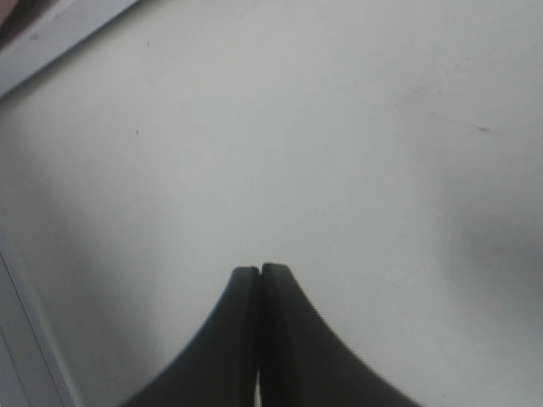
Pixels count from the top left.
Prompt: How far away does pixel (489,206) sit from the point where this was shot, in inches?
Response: The camera is 7.7in from pixel (489,206).

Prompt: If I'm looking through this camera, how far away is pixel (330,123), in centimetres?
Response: 23.7cm or so.

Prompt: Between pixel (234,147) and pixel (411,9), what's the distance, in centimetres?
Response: Best guess: 11.2cm.

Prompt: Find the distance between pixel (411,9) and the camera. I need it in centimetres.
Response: Its depth is about 22.0cm.

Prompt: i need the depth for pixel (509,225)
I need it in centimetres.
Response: Maybe 19.2cm.

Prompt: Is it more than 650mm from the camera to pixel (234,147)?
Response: no

